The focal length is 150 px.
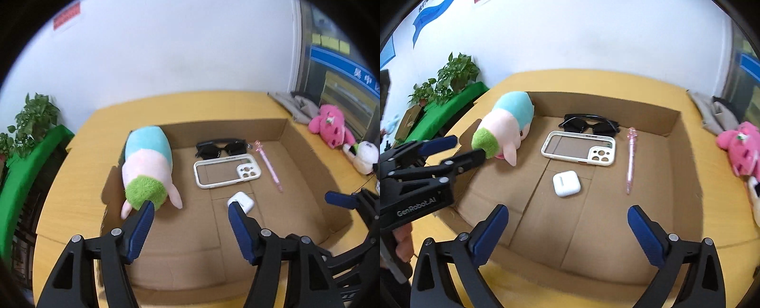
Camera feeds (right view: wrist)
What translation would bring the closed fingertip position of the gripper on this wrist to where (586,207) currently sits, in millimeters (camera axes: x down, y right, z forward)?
(38, 29, 108)

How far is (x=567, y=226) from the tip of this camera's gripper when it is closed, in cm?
11.3

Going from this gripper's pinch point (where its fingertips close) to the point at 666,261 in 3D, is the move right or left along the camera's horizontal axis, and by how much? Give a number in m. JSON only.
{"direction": "right", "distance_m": 0.048}

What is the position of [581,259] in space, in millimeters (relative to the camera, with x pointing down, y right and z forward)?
(145, 22, 187)

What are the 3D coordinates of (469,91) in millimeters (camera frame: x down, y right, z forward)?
(-566, -768, 858)

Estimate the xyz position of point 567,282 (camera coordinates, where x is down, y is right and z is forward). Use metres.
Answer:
(0.144, 0.000, 0.133)

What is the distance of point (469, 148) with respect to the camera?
27.8 cm

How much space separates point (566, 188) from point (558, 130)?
0.565ft

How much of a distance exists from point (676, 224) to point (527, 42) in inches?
40.20

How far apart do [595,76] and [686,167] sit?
0.596m

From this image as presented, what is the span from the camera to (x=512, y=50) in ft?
2.214

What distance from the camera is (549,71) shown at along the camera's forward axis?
0.722 metres

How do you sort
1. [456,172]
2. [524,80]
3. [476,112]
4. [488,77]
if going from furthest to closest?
[488,77]
[524,80]
[476,112]
[456,172]

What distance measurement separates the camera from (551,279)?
12.9cm

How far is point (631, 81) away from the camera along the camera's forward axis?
1.828 ft

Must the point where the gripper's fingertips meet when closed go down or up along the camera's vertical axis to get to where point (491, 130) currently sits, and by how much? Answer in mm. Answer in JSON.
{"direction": "up", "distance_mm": 99}

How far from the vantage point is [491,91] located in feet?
2.175

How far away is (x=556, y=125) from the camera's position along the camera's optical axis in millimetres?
372

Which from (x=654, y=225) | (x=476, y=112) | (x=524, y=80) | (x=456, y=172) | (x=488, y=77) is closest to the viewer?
(x=654, y=225)

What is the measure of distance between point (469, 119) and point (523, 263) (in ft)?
1.899

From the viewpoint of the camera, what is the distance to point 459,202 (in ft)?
0.848

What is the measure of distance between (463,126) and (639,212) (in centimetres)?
64.2

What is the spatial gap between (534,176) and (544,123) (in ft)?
0.535

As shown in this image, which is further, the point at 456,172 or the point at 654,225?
the point at 456,172

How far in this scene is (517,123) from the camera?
289 millimetres

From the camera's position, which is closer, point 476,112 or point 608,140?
point 608,140
